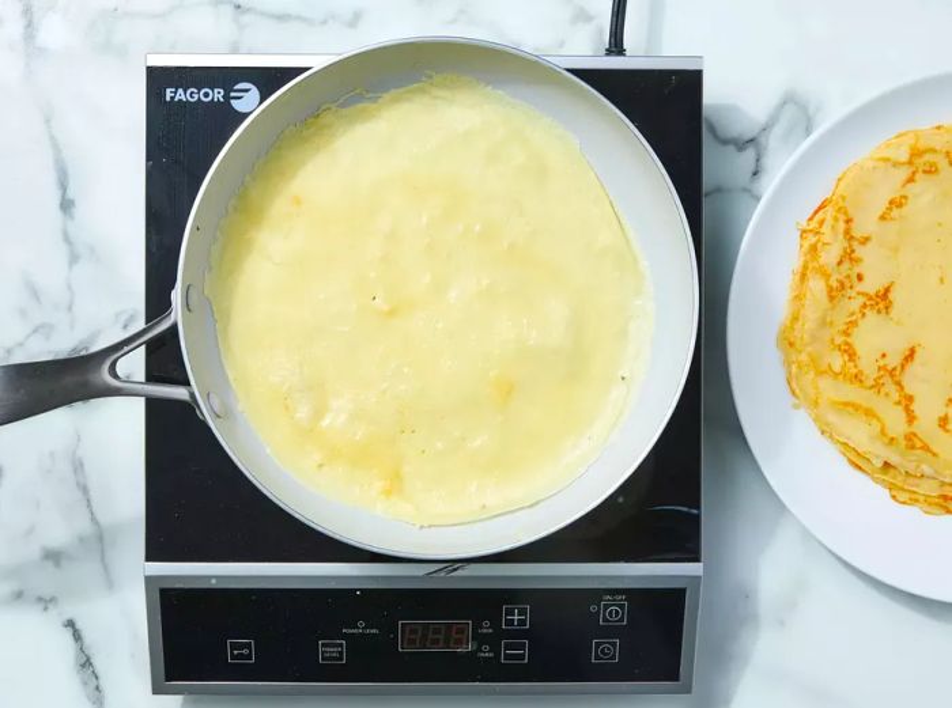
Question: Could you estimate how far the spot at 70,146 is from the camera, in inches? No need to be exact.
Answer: 34

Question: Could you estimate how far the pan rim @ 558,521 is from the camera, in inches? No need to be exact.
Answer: 31

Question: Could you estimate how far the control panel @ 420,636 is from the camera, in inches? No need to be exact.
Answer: 33

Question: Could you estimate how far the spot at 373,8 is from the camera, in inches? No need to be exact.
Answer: 34

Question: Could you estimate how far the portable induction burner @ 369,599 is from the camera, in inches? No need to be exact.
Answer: 33

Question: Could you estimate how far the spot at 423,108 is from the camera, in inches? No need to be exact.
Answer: 32

